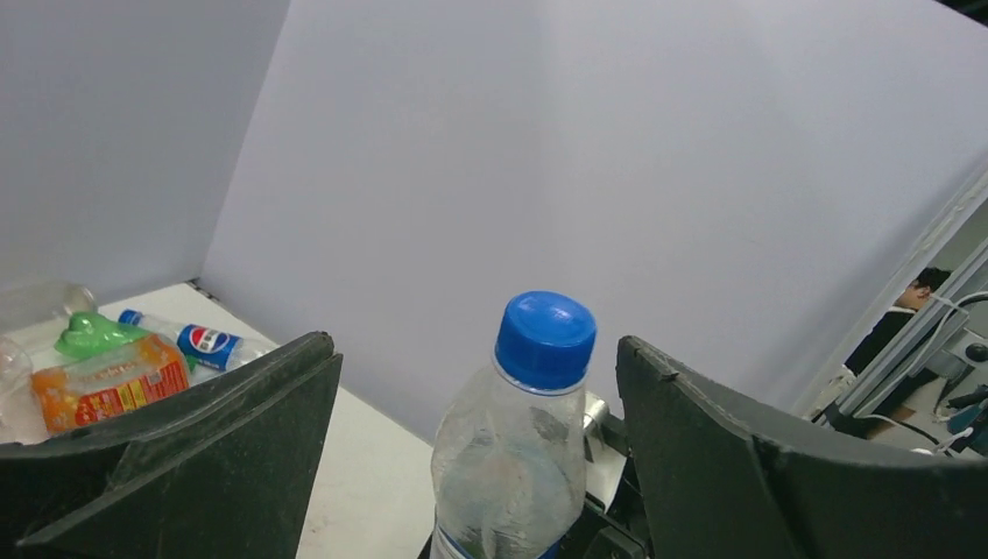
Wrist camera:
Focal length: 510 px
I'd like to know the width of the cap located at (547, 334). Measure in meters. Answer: roughly 0.029 meters
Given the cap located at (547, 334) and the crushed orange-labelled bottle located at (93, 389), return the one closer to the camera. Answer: the cap
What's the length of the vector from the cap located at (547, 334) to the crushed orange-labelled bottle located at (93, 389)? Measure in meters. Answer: roughly 0.614 meters
